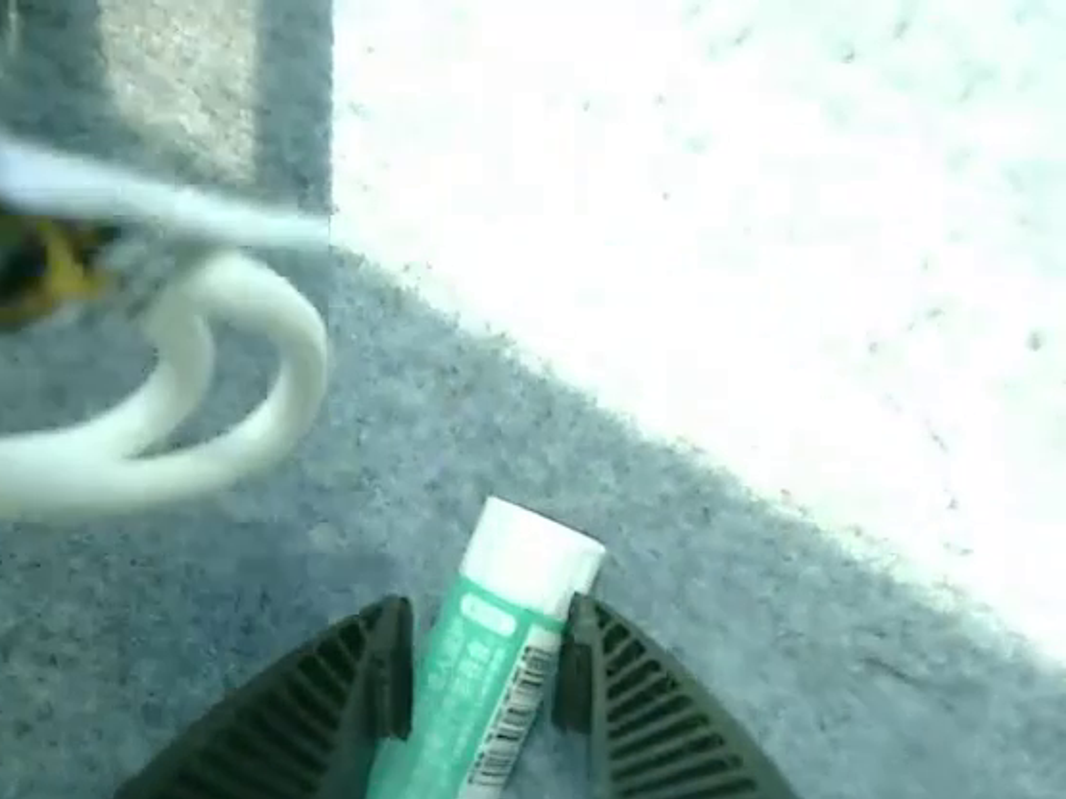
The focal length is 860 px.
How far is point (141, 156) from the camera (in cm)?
16.5
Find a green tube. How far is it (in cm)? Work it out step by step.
Location: (481, 740)
Edge pixels: (416, 696), (524, 742)
Span in the image = √((524 − 416)² + (742 − 696)²) = 117 px
Actual span ≈ 1.8 cm
Depth = focal length × actual span ÷ span in the image = 860 × 1.8 ÷ 117 = 13.2 cm
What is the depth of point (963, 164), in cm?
13.5
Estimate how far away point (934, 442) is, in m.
0.133
